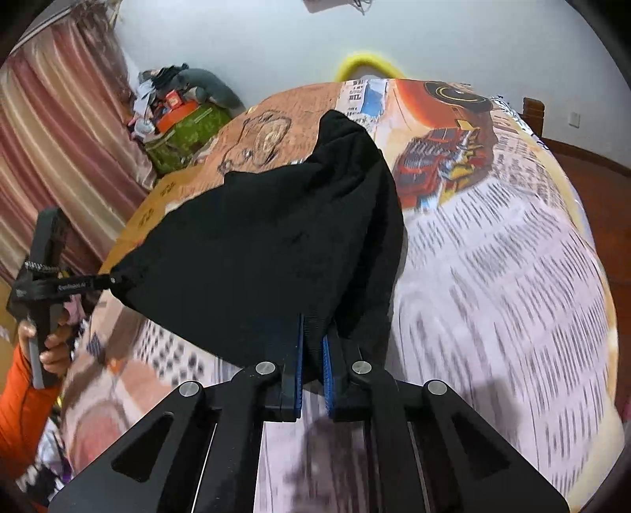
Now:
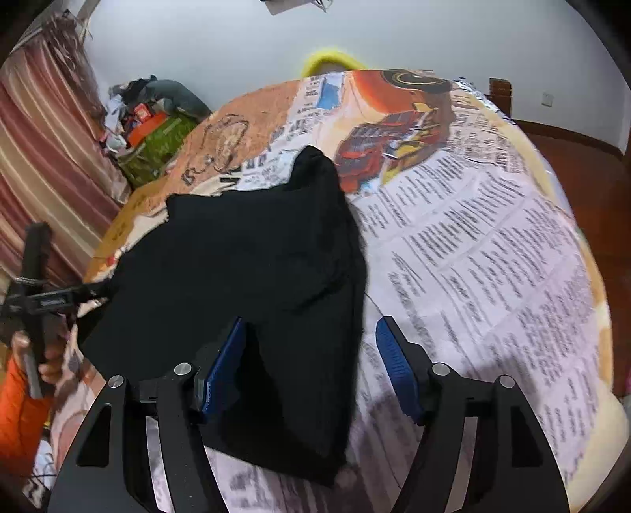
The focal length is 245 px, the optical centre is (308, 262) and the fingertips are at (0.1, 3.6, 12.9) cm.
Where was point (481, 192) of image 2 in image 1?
[525, 222]
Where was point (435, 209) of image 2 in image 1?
[487, 234]
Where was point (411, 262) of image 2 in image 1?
[467, 280]
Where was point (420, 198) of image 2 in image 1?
[474, 222]
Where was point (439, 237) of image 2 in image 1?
[491, 260]
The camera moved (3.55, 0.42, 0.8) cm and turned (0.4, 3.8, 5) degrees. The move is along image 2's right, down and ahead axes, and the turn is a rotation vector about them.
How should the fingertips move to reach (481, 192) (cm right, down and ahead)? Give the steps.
Same point in image 1: (525, 222)
Lens distortion: too large to triangulate
Depth by eye ~ 13.1 cm
Right of the camera ~ 11.9 cm
Down from the camera ~ -4.8 cm
From the fingertips = (right, down, depth) - fingertips = (11.9, -4.8, 13.1) - (0.1, 3.6, 12.9) = (11.8, -8.4, 0.2) cm
Would closing now pinch that exact spot? no
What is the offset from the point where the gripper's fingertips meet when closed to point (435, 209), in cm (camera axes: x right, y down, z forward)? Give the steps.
Same point in image 1: (487, 234)
Lens distortion: too large to triangulate
Depth by eye ~ 14.8 cm
Right of the camera ~ 8.7 cm
Down from the camera ~ -3.6 cm
From the fingertips = (right, down, depth) - fingertips = (8.7, -3.6, 14.8) - (0.1, 3.6, 12.9) = (8.6, -7.2, 1.9) cm
Would closing now pinch that exact spot? no
